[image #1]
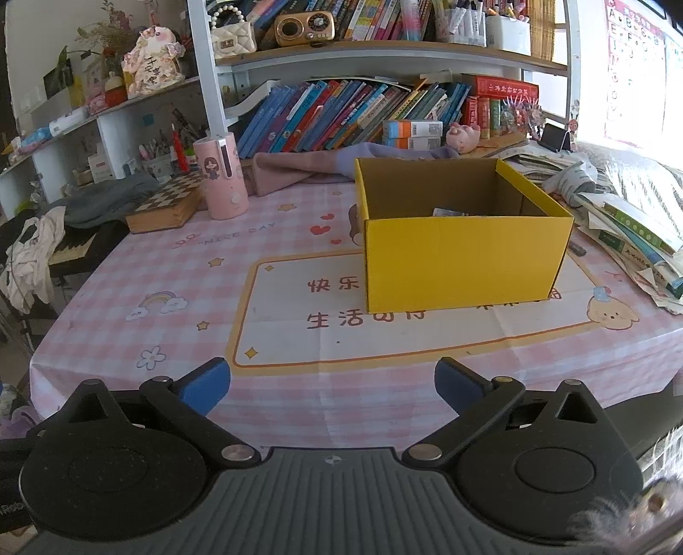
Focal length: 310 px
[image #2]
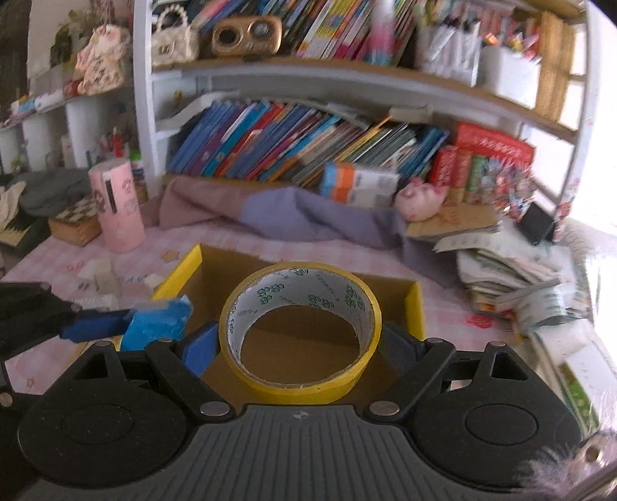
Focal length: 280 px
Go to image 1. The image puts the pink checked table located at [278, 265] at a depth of 18 inches.
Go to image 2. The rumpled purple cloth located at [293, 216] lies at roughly 21 inches from the camera.
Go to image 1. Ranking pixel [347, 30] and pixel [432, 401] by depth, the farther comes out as pixel [347, 30].
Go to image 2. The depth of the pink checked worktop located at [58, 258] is 17 inches.
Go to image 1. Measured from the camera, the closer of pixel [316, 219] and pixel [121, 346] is pixel [121, 346].
